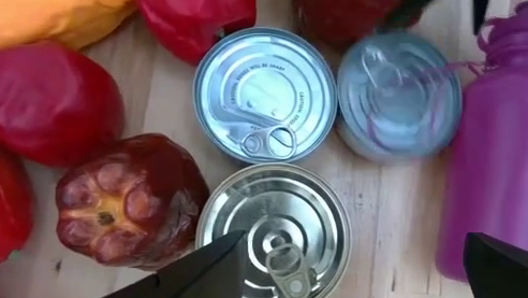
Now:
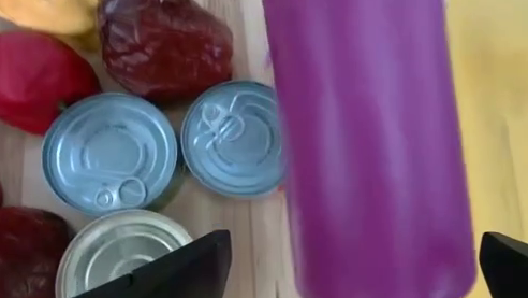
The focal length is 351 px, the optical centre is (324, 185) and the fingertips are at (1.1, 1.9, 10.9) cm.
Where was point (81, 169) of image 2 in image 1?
[230, 106]
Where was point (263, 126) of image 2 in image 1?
[420, 88]
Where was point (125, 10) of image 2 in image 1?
out of view
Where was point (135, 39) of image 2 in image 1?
out of view
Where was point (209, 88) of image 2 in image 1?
[374, 39]
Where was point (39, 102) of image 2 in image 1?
[211, 22]
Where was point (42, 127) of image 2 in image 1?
[198, 51]
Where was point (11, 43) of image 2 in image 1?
out of view
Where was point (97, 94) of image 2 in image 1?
[256, 27]
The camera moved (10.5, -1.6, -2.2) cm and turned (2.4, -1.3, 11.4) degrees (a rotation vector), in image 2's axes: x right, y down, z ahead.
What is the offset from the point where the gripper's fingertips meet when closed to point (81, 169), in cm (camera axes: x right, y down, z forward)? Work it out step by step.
Same point in image 1: (230, 106)
Lens distortion: small
Corrected for the turn = (230, 106) rotated by (-2.4, 1.3, -11.4) degrees = (227, 141)
Shift in x = 227 - 81 = 146 px
Pixels from centre = 227 - 324 = -97 px
Depth = (focal length × move right - pixels from centre × move ahead) / shift = (351 × 10.5 - (-97) × (-2.2)) / 146 = (3685.5 - 213.4) / 146 = 3472.1 / 146 = 23.8 cm
Right of the camera ≈ -16.7 cm
Down from the camera ≈ -1.1 cm
Offset = (right, down, depth) - fingertips = (-16.7, -1.1, 23.8) - (1.1, 1.9, 10.9) = (-17.8, -3.0, 12.9) cm
Between the fingers? no
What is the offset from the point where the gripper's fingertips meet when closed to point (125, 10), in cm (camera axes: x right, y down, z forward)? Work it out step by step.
Same point in image 1: out of view, so can't triangulate
Estimated depth ≈ 21.2 cm
Right of the camera ≈ -12.2 cm
Down from the camera ≈ -10.7 cm
Offset = (right, down, depth) - fingertips = (-12.2, -10.7, 21.2) - (1.1, 1.9, 10.9) = (-13.3, -12.6, 10.3) cm
Between the fingers? no
